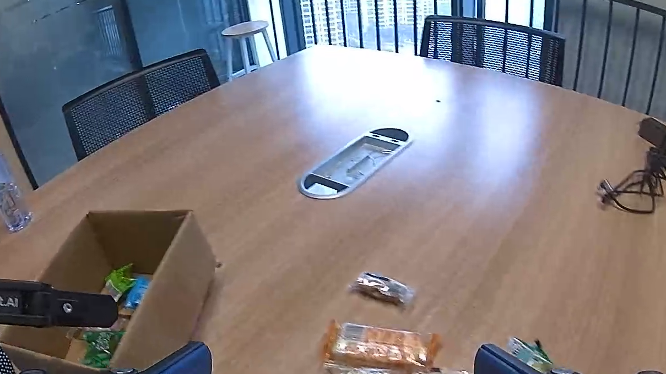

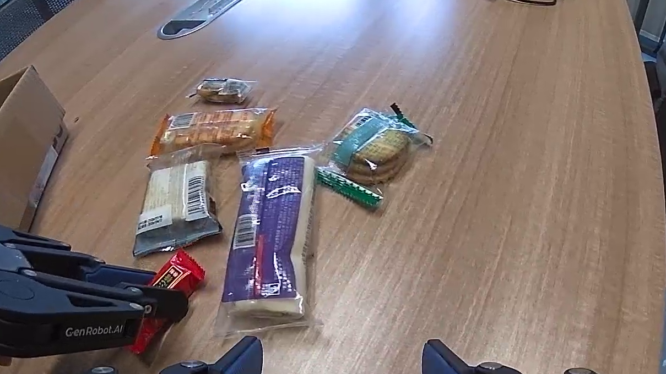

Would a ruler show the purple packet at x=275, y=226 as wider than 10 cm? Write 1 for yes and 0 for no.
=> 0
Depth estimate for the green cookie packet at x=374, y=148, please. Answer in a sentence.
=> The camera's distance to the green cookie packet at x=374, y=148 comes out to 28.4 cm.
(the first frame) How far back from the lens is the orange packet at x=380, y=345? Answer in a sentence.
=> Seen from the camera, the orange packet at x=380, y=345 lies at a depth of 36.4 cm.
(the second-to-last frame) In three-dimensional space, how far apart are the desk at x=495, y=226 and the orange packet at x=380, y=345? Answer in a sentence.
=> The direct distance between the desk at x=495, y=226 and the orange packet at x=380, y=345 works out to 25.3 cm.
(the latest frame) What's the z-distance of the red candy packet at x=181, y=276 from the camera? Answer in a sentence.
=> The depth of the red candy packet at x=181, y=276 is 24.5 cm.
